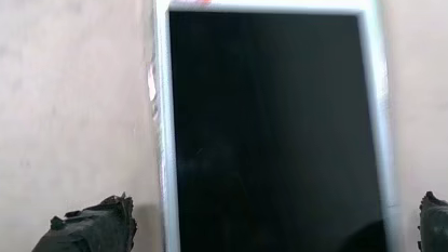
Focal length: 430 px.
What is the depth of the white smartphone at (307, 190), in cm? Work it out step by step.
Actual size ≈ 6.1 cm
Edge pixels: (162, 197), (393, 186)
Apparent size = sqrt((393 - 162)^2 + (197 - 186)^2) = 231 px
Depth = focal length * actual size / apparent size = 430 * 6.1 / 231 = 11.4 cm
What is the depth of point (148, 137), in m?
0.108
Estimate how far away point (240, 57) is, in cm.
10.5
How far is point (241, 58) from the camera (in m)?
0.105
